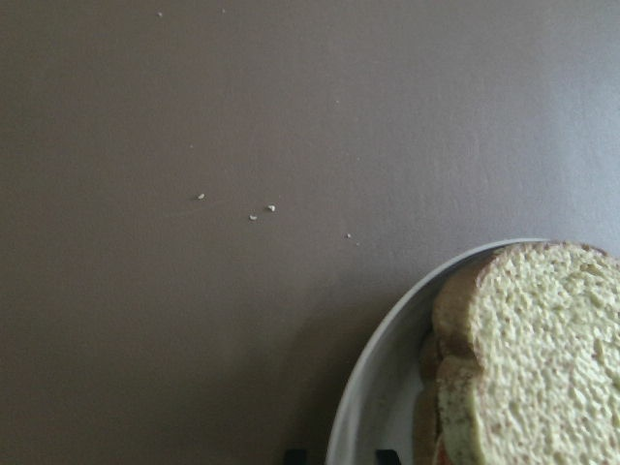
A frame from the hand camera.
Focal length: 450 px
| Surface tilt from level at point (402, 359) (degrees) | 10 |
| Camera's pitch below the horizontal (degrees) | 68 |
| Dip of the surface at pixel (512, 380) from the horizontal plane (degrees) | 8 |
